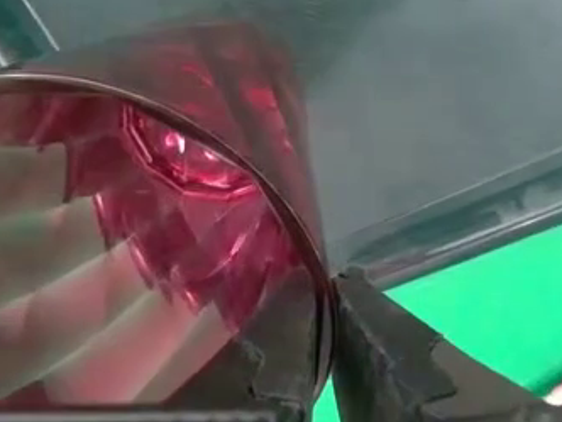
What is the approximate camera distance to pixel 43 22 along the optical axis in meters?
0.234

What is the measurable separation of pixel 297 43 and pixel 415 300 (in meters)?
0.151

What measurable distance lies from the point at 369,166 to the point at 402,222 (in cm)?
3.3

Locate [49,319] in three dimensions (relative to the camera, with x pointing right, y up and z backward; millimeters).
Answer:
(-58, -27, -138)

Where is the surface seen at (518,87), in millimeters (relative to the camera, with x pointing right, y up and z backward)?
(103, 54, -237)

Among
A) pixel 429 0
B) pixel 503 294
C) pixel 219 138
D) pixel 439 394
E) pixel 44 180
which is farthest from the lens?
pixel 503 294

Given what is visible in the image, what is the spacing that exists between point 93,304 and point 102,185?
35mm

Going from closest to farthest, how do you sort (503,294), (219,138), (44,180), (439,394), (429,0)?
(439,394) < (219,138) < (44,180) < (429,0) < (503,294)

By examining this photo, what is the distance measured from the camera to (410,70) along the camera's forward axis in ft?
0.775

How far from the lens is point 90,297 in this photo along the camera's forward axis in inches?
5.76

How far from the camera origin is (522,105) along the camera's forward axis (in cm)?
24.1

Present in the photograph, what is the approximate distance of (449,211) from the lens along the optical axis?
0.867 ft

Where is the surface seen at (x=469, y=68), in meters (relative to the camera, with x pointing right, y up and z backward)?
(0.081, 0.061, -0.235)

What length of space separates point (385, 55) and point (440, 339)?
7.14 inches

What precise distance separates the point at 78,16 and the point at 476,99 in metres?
0.177

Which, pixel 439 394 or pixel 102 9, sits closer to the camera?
pixel 439 394

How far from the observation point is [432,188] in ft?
0.856

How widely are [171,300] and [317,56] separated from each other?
5.15 inches

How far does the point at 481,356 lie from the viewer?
313 mm

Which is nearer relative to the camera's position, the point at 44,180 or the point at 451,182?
the point at 44,180

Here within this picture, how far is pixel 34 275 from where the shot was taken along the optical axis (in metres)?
0.140

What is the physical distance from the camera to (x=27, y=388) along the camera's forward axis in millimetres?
124

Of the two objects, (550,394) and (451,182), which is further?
(550,394)
